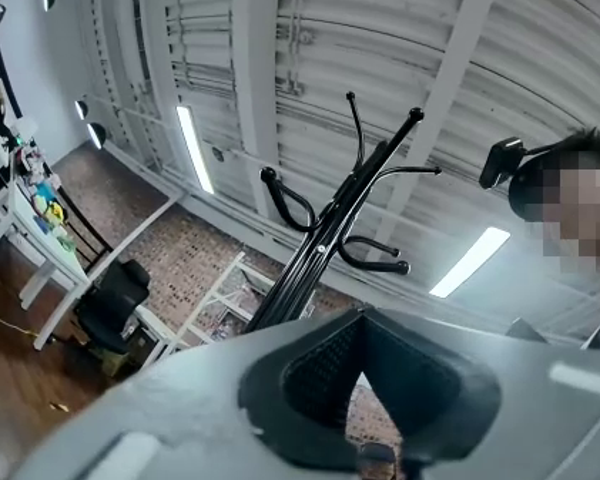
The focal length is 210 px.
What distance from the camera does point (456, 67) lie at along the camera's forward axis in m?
0.78

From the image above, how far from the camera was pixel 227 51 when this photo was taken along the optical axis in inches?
73.04

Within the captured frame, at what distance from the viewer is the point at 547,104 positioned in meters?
0.64

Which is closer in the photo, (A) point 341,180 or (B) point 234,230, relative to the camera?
(A) point 341,180

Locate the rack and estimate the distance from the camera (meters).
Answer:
(322, 237), 0.319 meters

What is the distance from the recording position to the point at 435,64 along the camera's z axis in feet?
3.24

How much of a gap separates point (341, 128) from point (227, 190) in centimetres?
250.7

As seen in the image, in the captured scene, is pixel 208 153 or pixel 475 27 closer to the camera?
pixel 475 27

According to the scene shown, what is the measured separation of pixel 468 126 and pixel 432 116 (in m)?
0.40

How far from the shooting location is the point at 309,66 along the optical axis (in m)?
1.54

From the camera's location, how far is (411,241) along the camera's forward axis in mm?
2423

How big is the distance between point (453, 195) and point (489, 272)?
1333 mm

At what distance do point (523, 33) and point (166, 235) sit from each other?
4969 mm

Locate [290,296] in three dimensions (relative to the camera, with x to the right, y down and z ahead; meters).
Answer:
(-0.014, 0.075, 0.288)

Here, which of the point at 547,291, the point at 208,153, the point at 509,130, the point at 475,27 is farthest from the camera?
the point at 208,153

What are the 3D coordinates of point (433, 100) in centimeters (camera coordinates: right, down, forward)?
(83.4, -90.8, 101.7)

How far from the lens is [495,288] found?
7.195ft

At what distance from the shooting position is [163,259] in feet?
11.09
